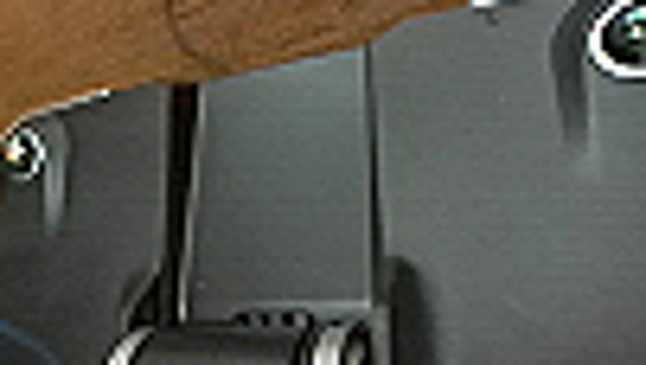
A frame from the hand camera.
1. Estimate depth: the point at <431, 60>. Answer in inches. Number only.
17.4
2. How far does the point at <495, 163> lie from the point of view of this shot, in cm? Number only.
42.0
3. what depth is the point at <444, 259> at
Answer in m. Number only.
0.411
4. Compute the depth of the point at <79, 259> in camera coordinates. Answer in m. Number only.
0.518
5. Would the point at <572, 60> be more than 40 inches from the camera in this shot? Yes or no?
no
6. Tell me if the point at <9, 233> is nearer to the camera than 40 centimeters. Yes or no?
no
